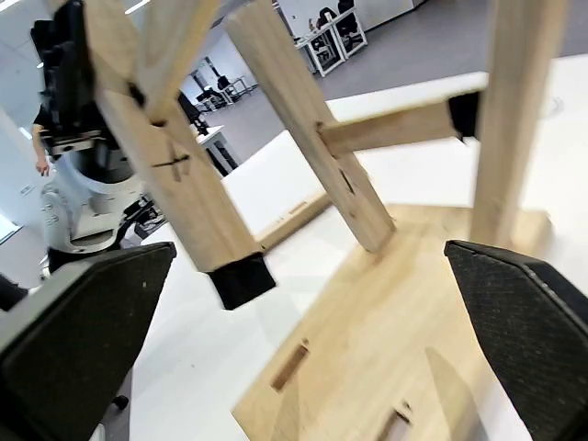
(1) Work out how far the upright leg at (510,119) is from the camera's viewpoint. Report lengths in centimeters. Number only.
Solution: 12.6
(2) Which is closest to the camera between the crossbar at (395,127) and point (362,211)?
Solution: crossbar at (395,127)
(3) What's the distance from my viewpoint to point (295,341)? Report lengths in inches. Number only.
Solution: 9.1
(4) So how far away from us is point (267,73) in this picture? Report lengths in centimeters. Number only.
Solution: 20.1
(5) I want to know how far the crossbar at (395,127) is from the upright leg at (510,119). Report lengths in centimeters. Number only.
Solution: 6.6
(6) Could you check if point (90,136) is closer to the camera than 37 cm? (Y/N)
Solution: Y
